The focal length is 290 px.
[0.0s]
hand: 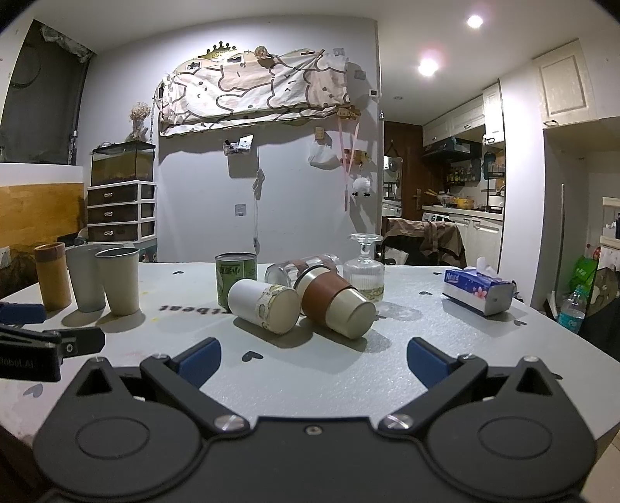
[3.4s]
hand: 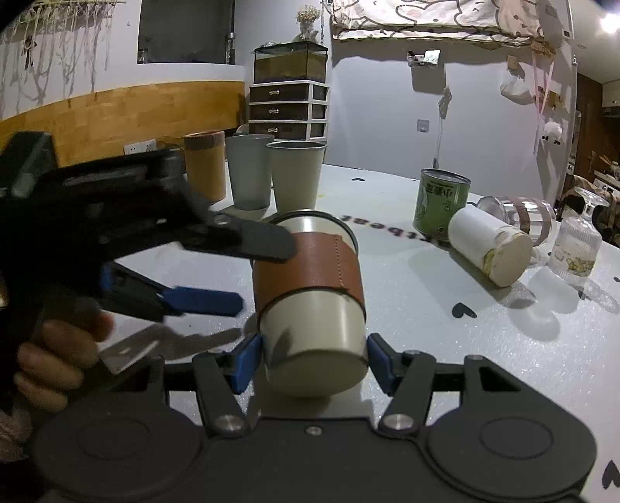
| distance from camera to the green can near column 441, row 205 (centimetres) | 34.2 |
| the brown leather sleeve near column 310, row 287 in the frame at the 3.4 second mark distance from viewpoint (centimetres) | 12.6 |
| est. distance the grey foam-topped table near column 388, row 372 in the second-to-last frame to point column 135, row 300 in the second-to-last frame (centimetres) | 40.3 |
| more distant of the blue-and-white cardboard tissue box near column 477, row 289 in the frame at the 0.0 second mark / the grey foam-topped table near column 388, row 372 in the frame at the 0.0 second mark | blue-and-white cardboard tissue box |
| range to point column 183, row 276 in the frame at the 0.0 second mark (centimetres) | 63.4 |
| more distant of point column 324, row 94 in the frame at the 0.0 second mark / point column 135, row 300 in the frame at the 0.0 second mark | point column 324, row 94 in the frame at the 0.0 second mark |
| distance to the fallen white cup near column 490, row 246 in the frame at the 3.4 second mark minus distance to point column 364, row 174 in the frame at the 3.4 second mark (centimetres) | -40.4 |
